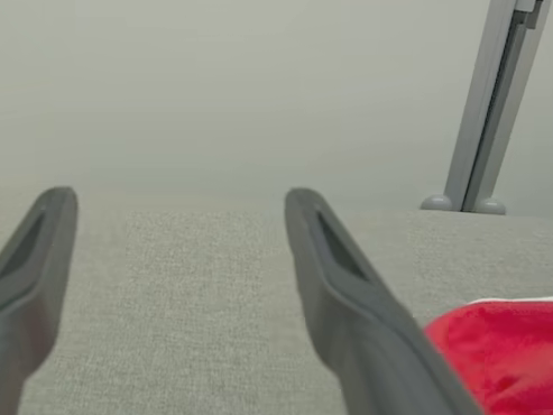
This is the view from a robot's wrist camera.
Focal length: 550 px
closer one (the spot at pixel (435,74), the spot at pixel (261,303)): The spot at pixel (261,303).
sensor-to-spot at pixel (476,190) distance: 81 cm.
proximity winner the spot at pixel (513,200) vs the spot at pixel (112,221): The spot at pixel (112,221).
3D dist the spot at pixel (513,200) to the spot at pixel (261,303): 58 cm.
